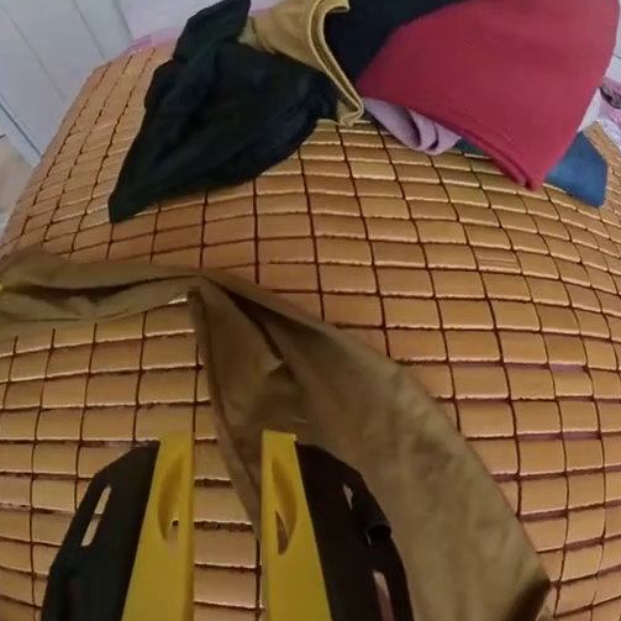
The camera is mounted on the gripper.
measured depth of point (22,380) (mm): 197
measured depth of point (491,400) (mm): 204
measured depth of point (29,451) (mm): 168
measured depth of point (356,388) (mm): 199
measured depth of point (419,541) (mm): 159
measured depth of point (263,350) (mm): 206
